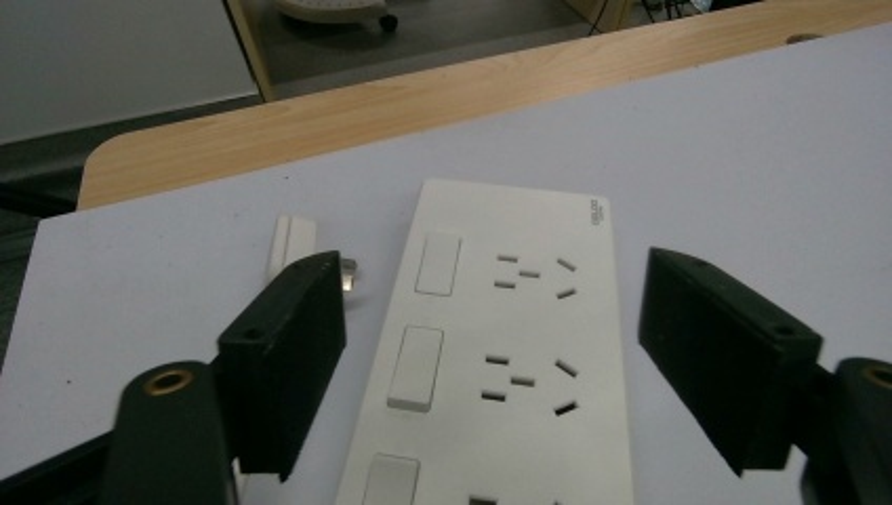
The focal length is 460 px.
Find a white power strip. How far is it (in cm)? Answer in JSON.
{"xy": [493, 426], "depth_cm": 14.2}
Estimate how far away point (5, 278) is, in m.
1.038
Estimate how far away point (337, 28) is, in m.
1.577
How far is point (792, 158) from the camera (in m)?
0.255
